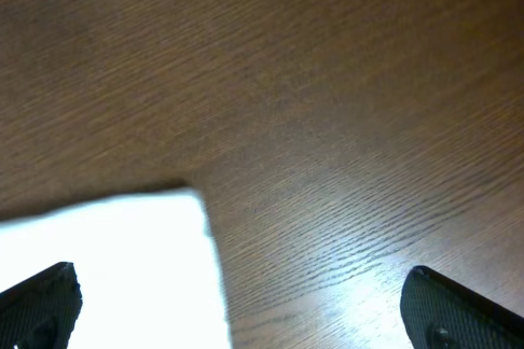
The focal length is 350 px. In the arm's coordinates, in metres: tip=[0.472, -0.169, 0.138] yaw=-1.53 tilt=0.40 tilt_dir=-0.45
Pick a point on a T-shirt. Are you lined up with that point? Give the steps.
T-shirt: pixel (114, 252)
Where the gripper would land: (200, 189)
Gap right in the picture ≈ -0.057 m
Gap up in the picture ≈ -0.041 m
Picture right, in the arm's axes = (cos(yaw), sin(yaw)) = (cos(-1.53), sin(-1.53)) = (0.041, -0.999)
Picture up, in the arm's axes = (-sin(yaw), cos(yaw)) = (0.999, 0.041)
Move = gap right × picture right + gap up × picture up = -0.057 × (0.041, -0.999) + (-0.041) × (0.999, 0.041) = (-0.043, 0.055) m
New position = tip + move = (0.472, -0.169) + (-0.043, 0.055) = (0.429, -0.114) m
Distance to move = √((-0.043)² + 0.055²) = 0.070 m
Lined up (within 0.02 m)? 0.070 ≥ 0.02, so no
